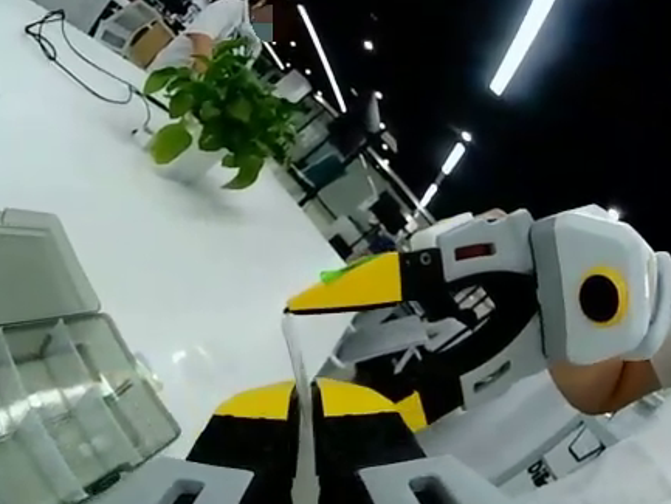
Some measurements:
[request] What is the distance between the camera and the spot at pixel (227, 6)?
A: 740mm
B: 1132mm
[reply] B
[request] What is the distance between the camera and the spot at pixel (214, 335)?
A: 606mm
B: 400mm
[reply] B
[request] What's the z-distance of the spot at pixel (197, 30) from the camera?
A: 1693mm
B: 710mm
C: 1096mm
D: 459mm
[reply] C
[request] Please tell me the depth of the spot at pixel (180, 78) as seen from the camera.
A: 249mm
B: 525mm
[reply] B
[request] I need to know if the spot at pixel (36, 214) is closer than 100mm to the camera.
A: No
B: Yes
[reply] A
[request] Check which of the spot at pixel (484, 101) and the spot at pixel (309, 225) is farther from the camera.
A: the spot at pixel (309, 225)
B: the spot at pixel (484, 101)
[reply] B
